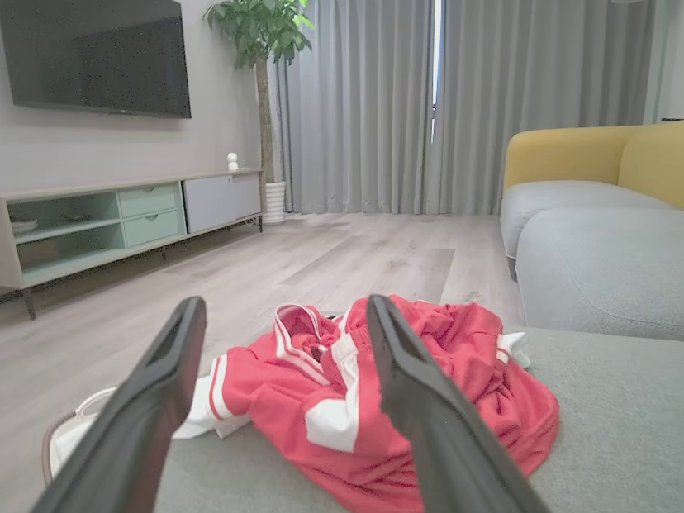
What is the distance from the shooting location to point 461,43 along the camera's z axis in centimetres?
352.6

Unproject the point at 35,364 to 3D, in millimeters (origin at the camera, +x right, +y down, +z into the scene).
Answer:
(-1001, 355, 1173)

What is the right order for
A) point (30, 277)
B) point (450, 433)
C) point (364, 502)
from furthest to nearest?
point (30, 277)
point (364, 502)
point (450, 433)

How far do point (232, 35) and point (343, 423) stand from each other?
11.767 ft

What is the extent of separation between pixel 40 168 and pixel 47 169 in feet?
0.121

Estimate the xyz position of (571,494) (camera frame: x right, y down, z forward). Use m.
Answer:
(0.145, 0.151, 0.264)

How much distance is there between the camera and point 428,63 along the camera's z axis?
363.0 centimetres

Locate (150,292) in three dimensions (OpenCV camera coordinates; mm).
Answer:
(-919, 170, 1840)

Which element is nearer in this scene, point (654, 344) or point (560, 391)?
point (560, 391)

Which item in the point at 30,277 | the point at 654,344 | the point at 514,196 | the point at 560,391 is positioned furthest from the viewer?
the point at 514,196

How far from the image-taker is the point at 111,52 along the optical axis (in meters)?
2.076

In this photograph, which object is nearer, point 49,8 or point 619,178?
point 49,8

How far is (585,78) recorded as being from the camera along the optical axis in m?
3.340

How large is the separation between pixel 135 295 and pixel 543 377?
5.967ft

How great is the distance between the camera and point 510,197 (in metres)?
2.450

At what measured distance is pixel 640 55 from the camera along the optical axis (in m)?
3.210

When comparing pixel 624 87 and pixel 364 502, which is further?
pixel 624 87

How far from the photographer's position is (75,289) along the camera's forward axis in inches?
73.22

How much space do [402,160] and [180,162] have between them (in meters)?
2.016

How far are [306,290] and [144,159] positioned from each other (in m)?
1.475

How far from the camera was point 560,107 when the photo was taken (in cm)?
342.2

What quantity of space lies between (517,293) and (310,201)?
2.725m

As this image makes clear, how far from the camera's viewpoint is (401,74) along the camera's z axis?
370.6 cm
